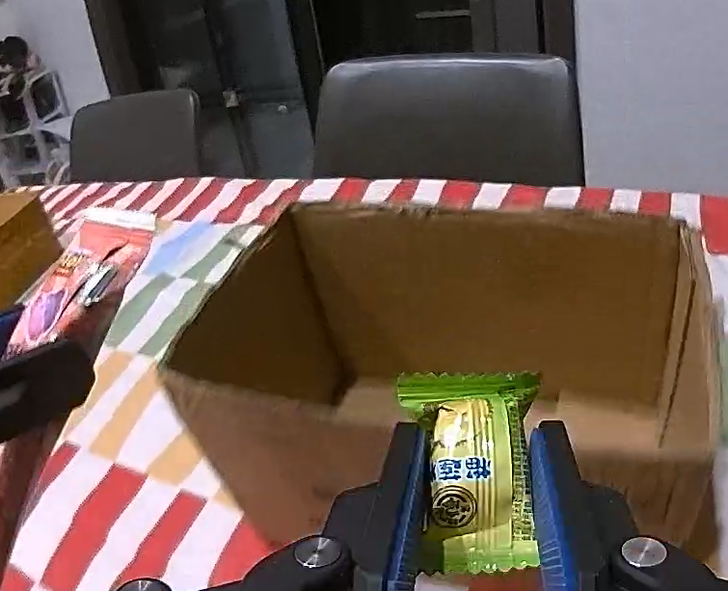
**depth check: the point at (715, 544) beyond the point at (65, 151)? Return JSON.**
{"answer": false}

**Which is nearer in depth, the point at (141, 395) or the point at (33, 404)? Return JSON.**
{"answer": "point at (33, 404)"}

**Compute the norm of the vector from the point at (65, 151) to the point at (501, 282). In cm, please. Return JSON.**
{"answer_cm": 205.3}

